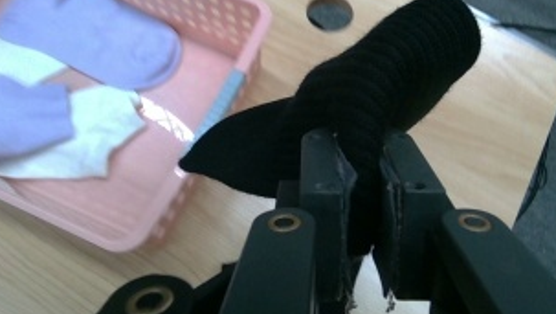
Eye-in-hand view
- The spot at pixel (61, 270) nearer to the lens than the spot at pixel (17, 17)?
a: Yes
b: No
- a
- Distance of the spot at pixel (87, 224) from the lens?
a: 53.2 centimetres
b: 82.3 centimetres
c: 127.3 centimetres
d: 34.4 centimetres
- d
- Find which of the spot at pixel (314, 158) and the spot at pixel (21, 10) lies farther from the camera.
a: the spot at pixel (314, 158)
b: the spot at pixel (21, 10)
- b
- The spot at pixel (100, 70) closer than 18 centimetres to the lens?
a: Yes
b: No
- b
